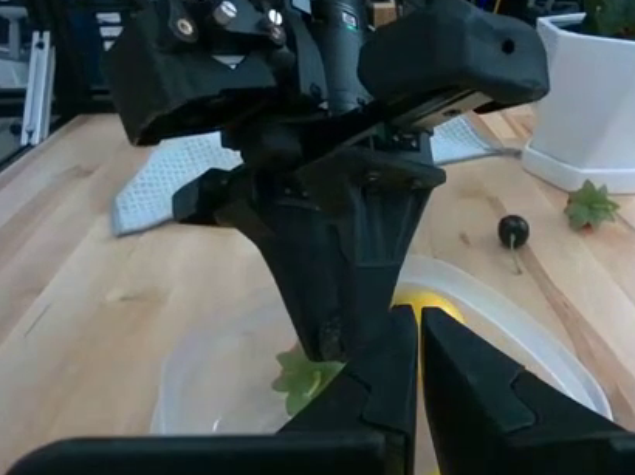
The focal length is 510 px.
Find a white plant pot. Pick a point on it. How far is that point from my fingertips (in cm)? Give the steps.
Where the fingertips would meet: at (430, 327), depth: about 10.9 cm
White plant pot: at (620, 79), depth: about 40.8 cm
Ahead = object depth - fingertip depth = 40.8 - 10.9 = 29.9 cm
Right of the fingertips: about 18.3 cm
Down from the fingertips: about -15.0 cm
Total distance = sqrt(ahead^2 + right^2 + down^2) = sqrt(29.9^2 + 18.3^2 + (-15.0)^2) = 38.1 cm
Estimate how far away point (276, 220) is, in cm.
19.8
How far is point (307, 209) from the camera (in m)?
0.202
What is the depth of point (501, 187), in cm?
48.2
